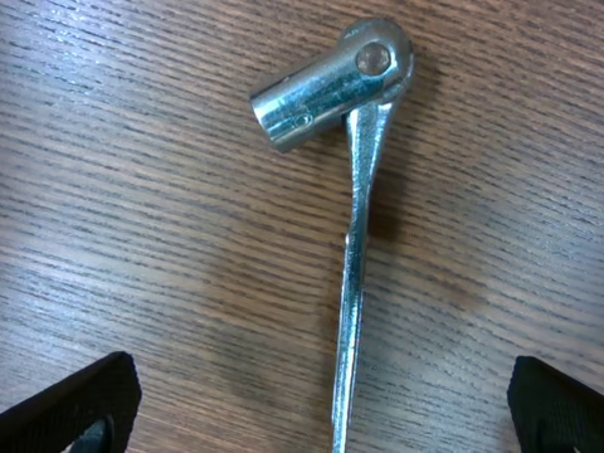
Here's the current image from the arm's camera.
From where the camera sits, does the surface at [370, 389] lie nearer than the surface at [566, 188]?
no
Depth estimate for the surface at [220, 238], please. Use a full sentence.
In camera coordinates, the surface at [220, 238] has a depth of 11.2 cm.
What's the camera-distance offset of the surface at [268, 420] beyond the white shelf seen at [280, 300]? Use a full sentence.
I can't spot any white shelf.
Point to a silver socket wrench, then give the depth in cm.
[354, 239], 9.9 cm
